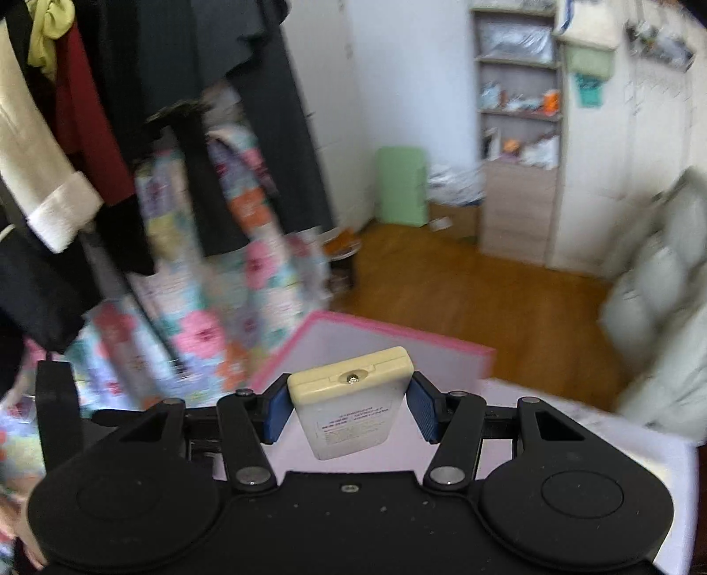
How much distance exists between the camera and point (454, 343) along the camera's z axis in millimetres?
323

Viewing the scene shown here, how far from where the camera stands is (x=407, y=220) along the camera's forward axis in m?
2.440

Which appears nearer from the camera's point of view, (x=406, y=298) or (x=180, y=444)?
(x=180, y=444)

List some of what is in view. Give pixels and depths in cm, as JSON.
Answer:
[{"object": "pink box", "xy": [375, 341], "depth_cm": 36.8}]

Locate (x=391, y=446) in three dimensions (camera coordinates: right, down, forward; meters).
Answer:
(0.049, 0.161, 0.356)

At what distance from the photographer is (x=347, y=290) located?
1.844 m

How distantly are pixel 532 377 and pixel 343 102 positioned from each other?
75.36 inches

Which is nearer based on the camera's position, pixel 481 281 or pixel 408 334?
pixel 408 334

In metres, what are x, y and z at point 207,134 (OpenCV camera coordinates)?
(-0.422, -0.514, 0.818)

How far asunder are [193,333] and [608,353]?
171.6cm

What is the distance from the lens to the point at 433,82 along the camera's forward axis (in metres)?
1.686

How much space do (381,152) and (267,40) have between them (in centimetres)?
170.0

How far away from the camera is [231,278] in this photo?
100.5cm

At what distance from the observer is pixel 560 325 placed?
1.403 metres

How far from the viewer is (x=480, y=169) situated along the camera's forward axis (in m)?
1.803

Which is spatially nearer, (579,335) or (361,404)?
(361,404)

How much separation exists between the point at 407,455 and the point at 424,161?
7.126 ft

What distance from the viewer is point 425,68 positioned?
1645mm
